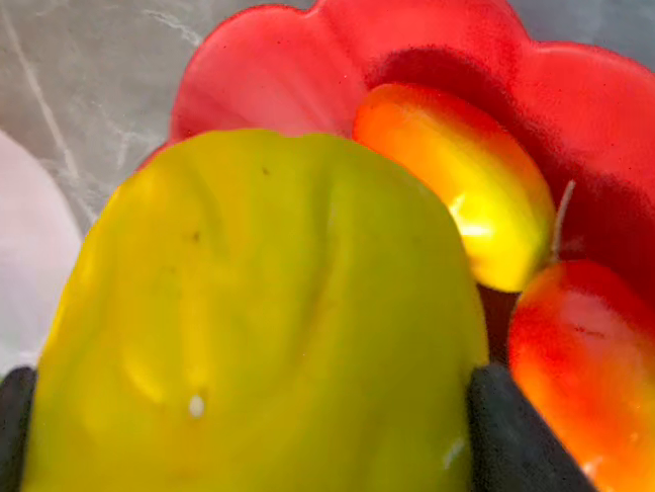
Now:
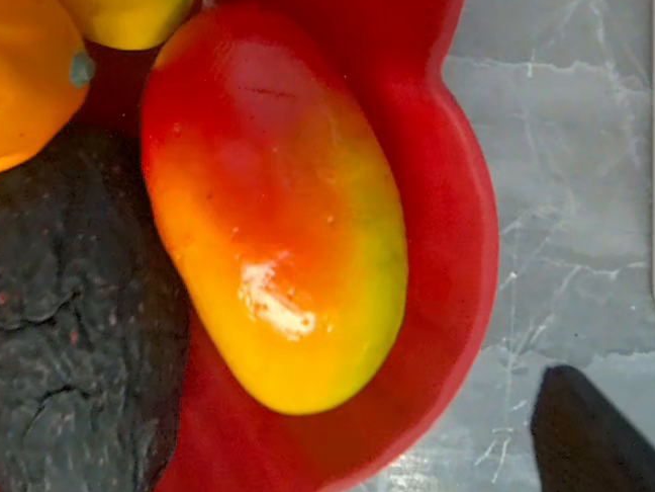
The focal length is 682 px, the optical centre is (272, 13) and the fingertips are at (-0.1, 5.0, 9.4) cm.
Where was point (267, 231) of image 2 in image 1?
[588, 437]
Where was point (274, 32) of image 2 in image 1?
[594, 286]
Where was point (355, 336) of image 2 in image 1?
out of view
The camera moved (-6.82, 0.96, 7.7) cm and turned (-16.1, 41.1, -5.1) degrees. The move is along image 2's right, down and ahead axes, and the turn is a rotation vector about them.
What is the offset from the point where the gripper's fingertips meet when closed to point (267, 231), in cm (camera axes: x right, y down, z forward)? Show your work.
Match in image 1: (588, 437)
Lens distortion: small
Corrected for the turn = (588, 437) rotated by (16.1, -41.1, 5.1) degrees = (39, 192)
Shift in x = 39 - 267 = -228 px
Pixels from centre = 39 - 272 = -233 px
Depth = (focal length * move right - pixels from centre * move ahead) / shift = (682 * (-6.82) - (-233) * 7.7) / (-228) = (-4651.24 - (-1794.1)) / (-228) = -2857.14 / (-228) = 12.5 cm
Right of the camera ~ -0.1 cm
Down from the camera ~ 3.8 cm
Offset = (right, down, depth) - fingertips = (-0.1, 3.8, 12.5) - (-0.1, 5.0, 9.4) = (0.0, -1.2, 3.1) cm
Between the fingers? no
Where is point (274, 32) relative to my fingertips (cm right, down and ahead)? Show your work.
Match in image 1: (594, 286)
Lens distortion: small
Corrected for the turn = (594, 286) rotated by (16.1, -41.1, 5.1) degrees = (58, 69)
Shift in x = 58 - 274 = -216 px
Pixels from centre = 58 - 272 = -214 px
Depth = (focal length * move right - pixels from centre * move ahead) / shift = (682 * (-6.82) - (-214) * 7.7) / (-216) = (-4651.24 - (-1647.8)) / (-216) = -3003.44 / (-216) = 13.9 cm
Right of the camera = (x - centre x) * depth / focal length = (274 - 272) * 13.9 / 682 = 0.0 cm
Down from the camera = (y - centre y) * depth / focal length = (32 - 13) * 13.9 / 682 = 0.4 cm
Offset = (right, down, depth) - fingertips = (0.0, 0.4, 13.9) - (-0.1, 5.0, 9.4) = (0.1, -4.6, 4.5) cm
Between the fingers? no
